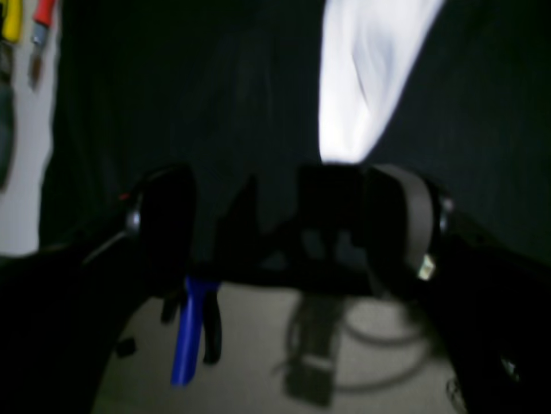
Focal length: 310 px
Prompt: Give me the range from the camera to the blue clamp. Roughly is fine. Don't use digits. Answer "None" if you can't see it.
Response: thirty centimetres

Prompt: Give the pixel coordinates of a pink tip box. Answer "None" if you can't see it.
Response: None

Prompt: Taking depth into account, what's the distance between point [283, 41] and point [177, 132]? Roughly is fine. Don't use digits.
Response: eleven centimetres

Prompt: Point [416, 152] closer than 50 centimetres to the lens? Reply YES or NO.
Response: YES

